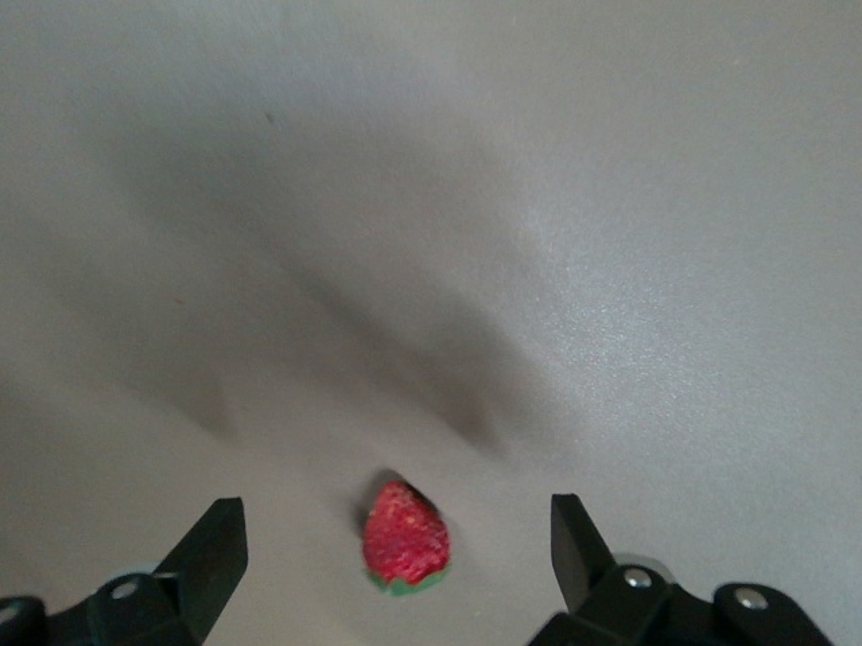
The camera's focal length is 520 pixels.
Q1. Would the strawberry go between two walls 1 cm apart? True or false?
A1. false

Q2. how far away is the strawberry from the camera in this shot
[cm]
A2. about 17.8 cm

